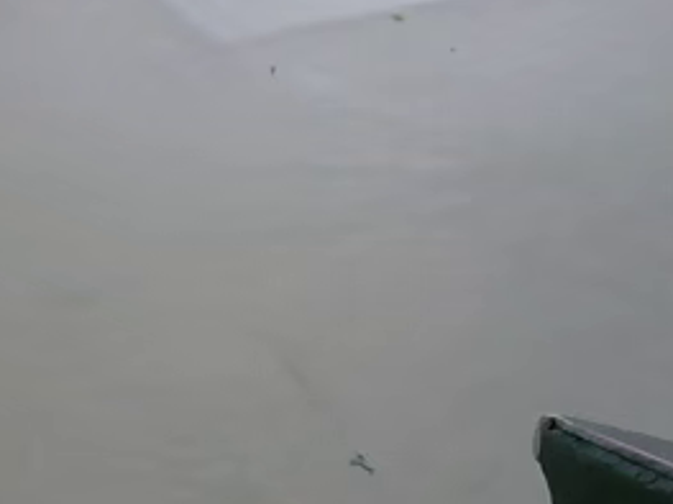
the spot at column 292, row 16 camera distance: 29.0 cm
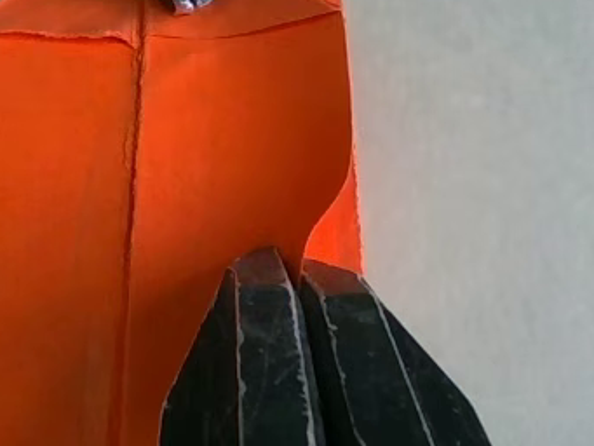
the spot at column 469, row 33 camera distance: 13.2 cm
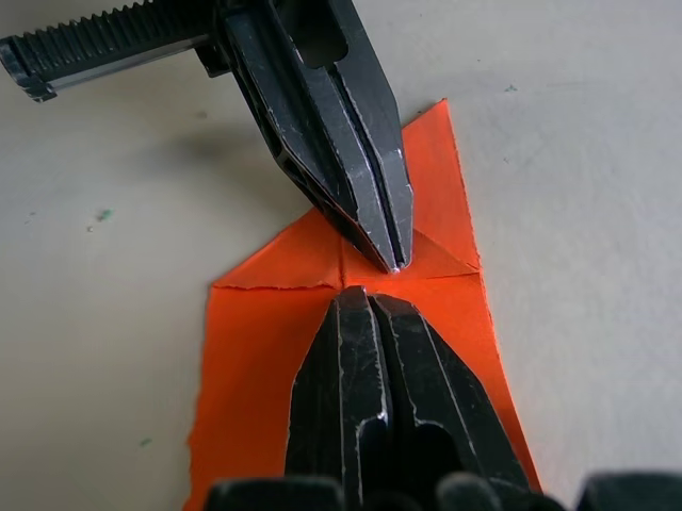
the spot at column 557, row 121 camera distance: 14.5 cm
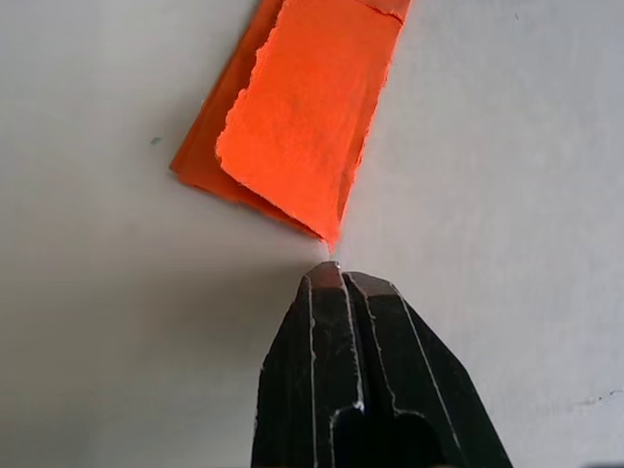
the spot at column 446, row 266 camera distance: 11.8 cm
